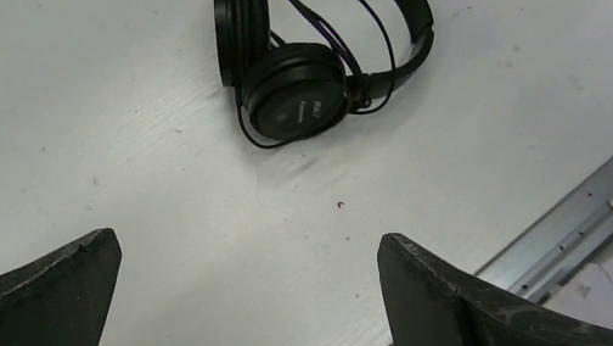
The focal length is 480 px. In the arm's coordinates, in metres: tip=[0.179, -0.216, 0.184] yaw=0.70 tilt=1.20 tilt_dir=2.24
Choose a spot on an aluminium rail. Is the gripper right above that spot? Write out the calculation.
Aluminium rail: pixel (564, 221)
Going straight down, the gripper lands at: (239, 294)
Offset right in the picture ≈ 0.230 m
Offset up in the picture ≈ 0.053 m
Picture right, in the arm's axes = (cos(yaw), sin(yaw)) = (cos(0.70), sin(0.70)) = (0.765, 0.644)
Picture up, in the arm's axes = (-sin(yaw), cos(yaw)) = (-0.644, 0.765)
Move = offset right × picture right + offset up × picture up = 0.230 × (0.765, 0.644) + 0.053 × (-0.644, 0.765) = (0.142, 0.189) m
New position = tip + move = (0.179, -0.216) + (0.142, 0.189) = (0.321, -0.027) m
Distance to move = √(0.142² + 0.189²) = 0.236 m
Lined up (within 0.02 m)? 0.236 ≥ 0.02, so no
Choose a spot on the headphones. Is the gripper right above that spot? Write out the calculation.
Headphones: pixel (297, 99)
Going straight down, the gripper lands at: (239, 294)
Offset right in the picture ≈ 0.032 m
Offset up in the picture ≈ 0.111 m
Picture right, in the arm's axes = (cos(yaw), sin(yaw)) = (cos(0.70), sin(0.70)) = (0.765, 0.644)
Picture up, in the arm's axes = (-sin(yaw), cos(yaw)) = (-0.644, 0.765)
Move = offset right × picture right + offset up × picture up = 0.032 × (0.765, 0.644) + 0.111 × (-0.644, 0.765) = (-0.047, 0.106) m
New position = tip + move = (0.179, -0.216) + (-0.047, 0.106) = (0.132, -0.110) m
Distance to move = √((-0.047)² + 0.106²) = 0.116 m
Lined up (within 0.02 m)? 0.116 ≥ 0.02, so no
